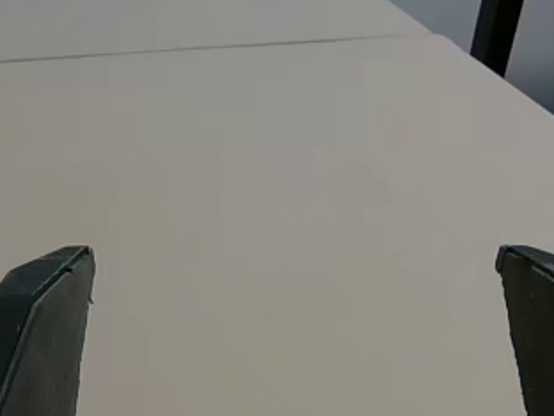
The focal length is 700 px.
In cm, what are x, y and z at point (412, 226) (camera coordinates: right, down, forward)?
(5.8, 0.8, 30.5)

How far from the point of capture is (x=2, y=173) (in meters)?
0.327

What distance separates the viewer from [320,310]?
0.838 ft

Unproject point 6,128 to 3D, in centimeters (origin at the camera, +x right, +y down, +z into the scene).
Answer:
(-14.5, -4.2, 36.7)

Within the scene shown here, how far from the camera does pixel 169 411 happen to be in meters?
0.211

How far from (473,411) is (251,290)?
0.090 metres

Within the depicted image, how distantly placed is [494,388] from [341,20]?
0.374 m

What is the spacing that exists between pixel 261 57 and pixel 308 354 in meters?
0.279

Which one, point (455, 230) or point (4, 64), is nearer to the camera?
point (455, 230)

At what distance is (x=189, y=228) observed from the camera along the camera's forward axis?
295 millimetres

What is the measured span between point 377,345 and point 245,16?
0.359 m

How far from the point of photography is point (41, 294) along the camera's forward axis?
97 millimetres

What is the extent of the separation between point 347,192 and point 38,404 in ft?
0.813

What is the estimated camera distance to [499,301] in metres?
0.266

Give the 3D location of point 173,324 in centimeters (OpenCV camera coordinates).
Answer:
(-3.7, 4.1, 24.4)

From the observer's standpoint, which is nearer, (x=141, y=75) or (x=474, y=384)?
(x=474, y=384)

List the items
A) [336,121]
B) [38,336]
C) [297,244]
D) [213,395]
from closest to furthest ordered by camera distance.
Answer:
[38,336], [213,395], [297,244], [336,121]

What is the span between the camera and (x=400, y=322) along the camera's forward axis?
9.93 inches

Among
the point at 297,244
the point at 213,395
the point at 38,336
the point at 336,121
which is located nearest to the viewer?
the point at 38,336

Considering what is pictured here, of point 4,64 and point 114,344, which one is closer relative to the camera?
point 114,344

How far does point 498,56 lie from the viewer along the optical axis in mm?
1232

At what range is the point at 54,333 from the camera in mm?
99

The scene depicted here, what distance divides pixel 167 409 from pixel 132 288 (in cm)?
6.2
